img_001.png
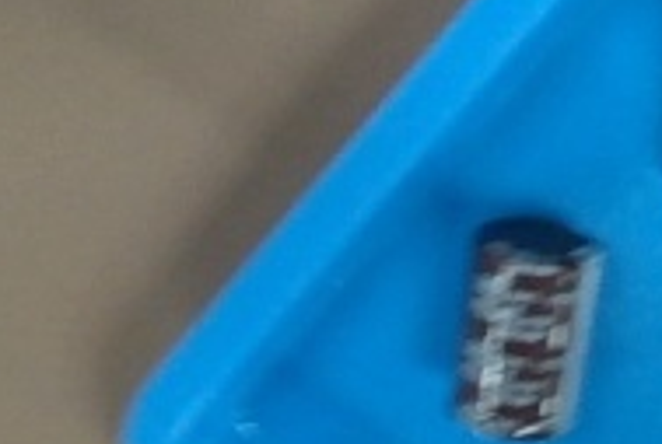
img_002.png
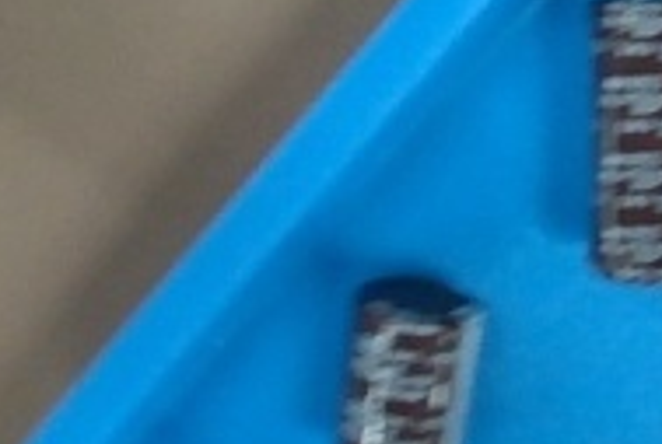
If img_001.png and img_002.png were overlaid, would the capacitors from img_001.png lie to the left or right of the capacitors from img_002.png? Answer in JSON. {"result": "right"}
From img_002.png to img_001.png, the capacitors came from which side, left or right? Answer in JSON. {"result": "left"}
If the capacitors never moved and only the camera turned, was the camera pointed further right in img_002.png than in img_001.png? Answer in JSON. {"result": "yes"}
